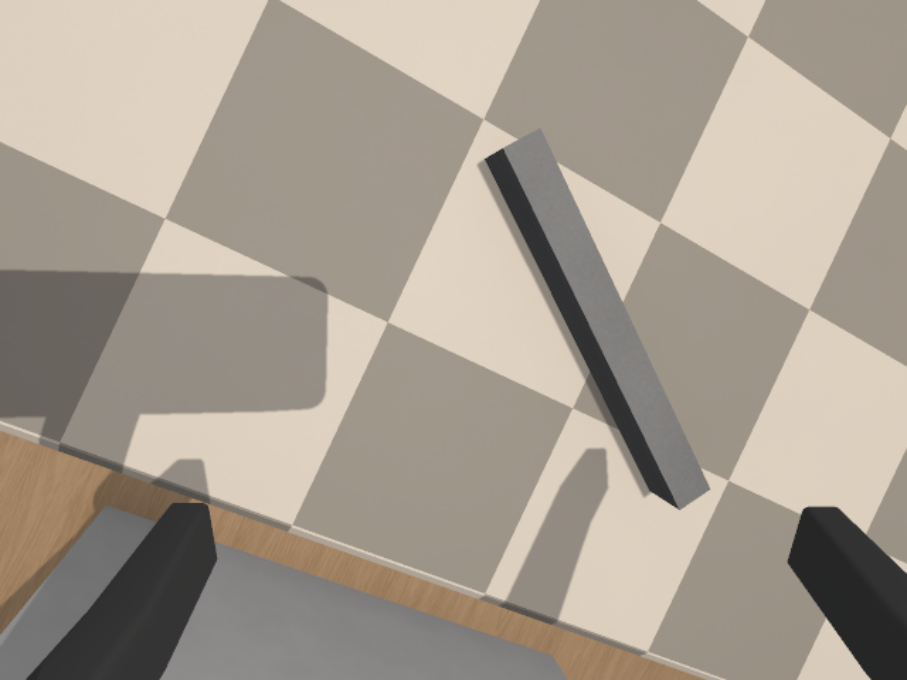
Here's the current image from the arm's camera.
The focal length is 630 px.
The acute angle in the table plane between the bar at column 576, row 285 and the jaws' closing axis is 60°.
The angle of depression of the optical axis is 75°.
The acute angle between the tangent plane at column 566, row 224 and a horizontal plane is 0°.
